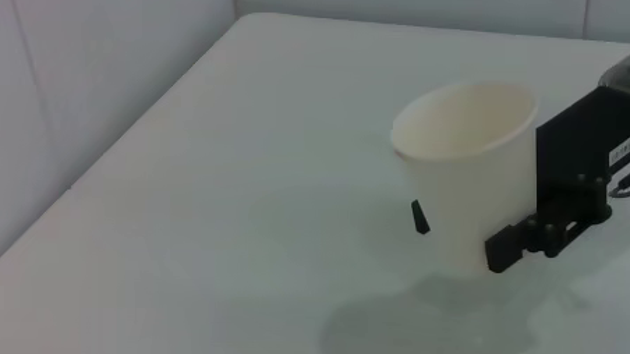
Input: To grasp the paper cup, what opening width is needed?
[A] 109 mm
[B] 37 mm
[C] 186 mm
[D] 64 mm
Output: D
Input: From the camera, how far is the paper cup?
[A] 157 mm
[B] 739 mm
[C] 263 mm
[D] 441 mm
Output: D
